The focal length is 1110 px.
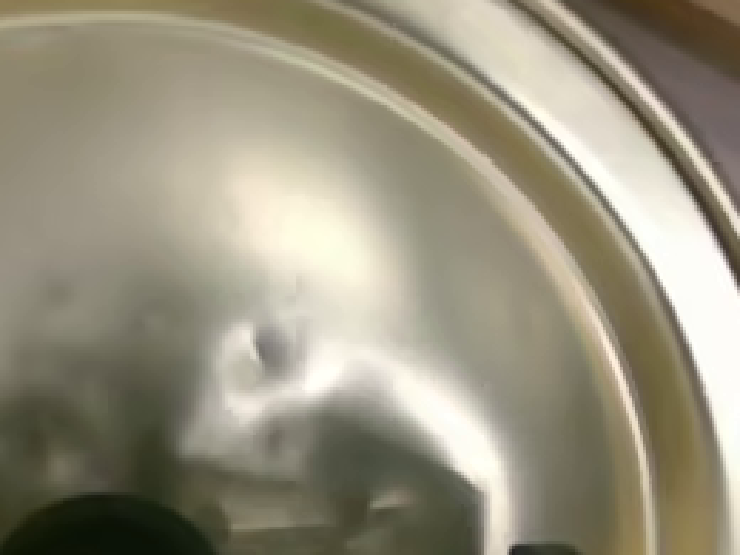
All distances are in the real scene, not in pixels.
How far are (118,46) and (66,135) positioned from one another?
1.2 cm

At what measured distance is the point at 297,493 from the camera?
0.13 m

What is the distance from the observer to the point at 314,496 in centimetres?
13.4

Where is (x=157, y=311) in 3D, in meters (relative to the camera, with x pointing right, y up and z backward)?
(-0.025, -0.004, -0.131)

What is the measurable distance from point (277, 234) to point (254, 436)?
0.081 ft

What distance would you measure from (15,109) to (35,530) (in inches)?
1.92

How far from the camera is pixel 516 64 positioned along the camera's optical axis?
0.12 metres

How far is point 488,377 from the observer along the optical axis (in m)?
0.14

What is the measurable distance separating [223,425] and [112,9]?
50mm

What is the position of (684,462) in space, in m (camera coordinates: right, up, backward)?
(0.038, -0.023, -0.135)

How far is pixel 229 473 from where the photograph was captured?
0.13 meters

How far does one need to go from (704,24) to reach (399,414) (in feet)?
0.29

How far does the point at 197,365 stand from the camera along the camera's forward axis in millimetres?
132

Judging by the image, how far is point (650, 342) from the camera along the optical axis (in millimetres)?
133

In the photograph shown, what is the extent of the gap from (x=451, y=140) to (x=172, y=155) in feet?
0.11

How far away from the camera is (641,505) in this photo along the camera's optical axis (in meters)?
0.14

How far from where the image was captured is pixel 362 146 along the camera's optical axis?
13.0cm

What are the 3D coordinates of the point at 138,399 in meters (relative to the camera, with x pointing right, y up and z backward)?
(-0.028, -0.015, -0.131)
